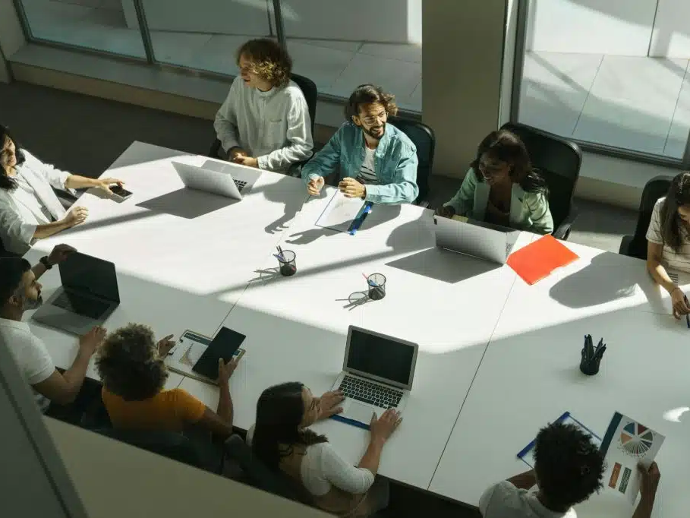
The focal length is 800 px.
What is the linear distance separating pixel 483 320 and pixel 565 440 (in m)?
0.93

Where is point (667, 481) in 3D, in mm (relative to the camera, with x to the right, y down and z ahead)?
(1096, 757, 2718)

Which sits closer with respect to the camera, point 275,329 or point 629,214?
point 275,329

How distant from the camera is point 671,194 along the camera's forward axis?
3202 mm

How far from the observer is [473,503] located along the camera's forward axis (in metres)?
2.73

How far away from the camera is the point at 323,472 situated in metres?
2.70

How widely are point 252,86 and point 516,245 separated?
1.68 metres

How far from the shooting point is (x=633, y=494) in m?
2.68

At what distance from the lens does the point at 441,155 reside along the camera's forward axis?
208 inches

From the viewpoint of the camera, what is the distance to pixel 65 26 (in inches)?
256

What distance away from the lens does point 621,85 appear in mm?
5008

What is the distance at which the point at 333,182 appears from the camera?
14.8 ft

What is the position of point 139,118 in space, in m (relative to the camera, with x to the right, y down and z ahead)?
(-1.58, -1.08, 6.16)

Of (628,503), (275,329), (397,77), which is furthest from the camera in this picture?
(397,77)

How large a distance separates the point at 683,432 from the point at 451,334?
936mm

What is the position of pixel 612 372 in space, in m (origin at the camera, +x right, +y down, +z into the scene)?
(1.03, 0.44, 3.07)

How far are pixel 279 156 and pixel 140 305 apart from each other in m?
1.27

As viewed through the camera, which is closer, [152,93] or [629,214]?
[629,214]

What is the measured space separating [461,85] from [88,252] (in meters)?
2.46

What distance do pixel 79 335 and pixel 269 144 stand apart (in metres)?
1.64

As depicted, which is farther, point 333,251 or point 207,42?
point 207,42

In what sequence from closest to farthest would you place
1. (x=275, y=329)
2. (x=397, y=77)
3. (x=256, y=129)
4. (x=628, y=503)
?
1. (x=628, y=503)
2. (x=275, y=329)
3. (x=256, y=129)
4. (x=397, y=77)

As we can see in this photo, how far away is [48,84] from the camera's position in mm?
6537
